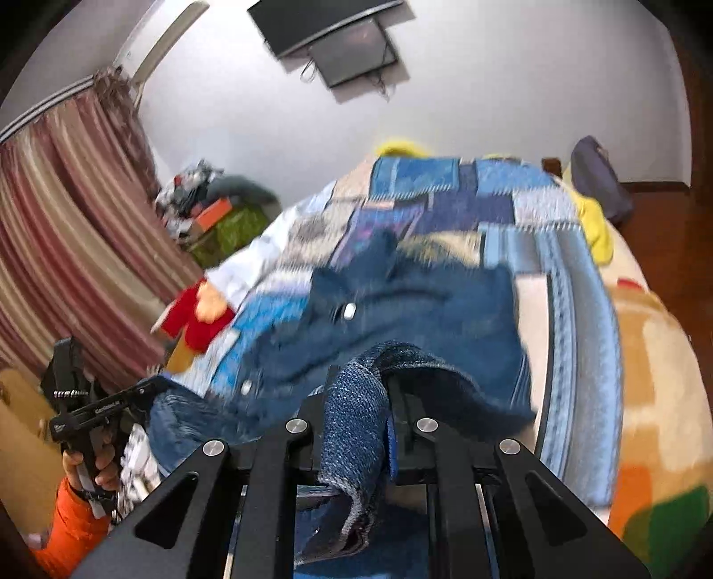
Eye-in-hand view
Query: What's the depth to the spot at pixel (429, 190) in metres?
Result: 0.653 metres
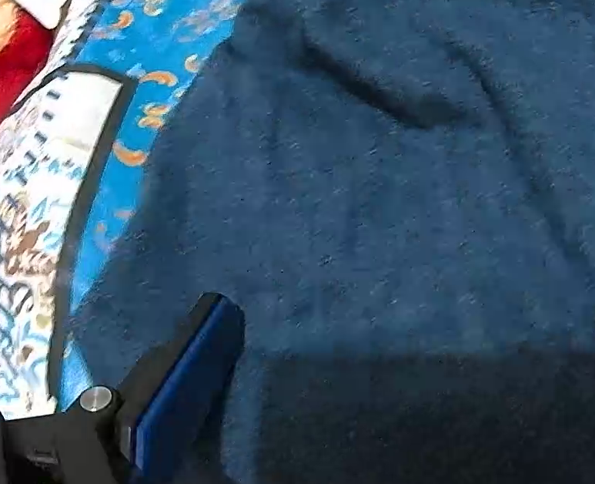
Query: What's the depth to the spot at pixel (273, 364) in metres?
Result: 0.113 metres
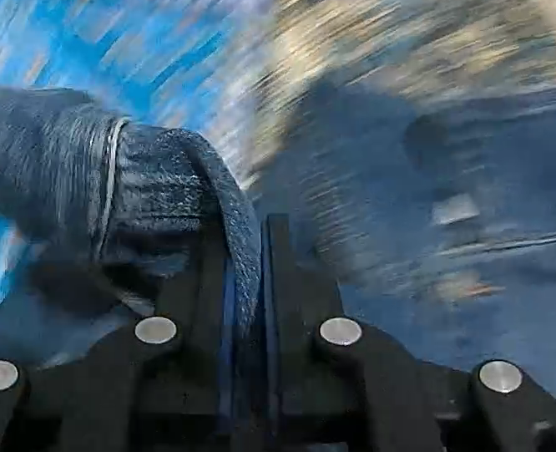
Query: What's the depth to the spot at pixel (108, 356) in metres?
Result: 0.077 metres
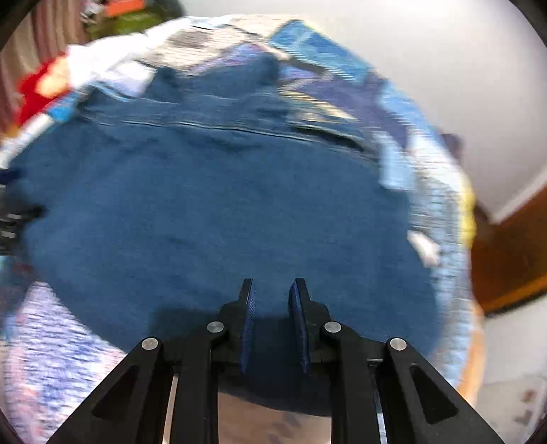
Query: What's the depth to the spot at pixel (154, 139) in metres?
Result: 0.172 metres
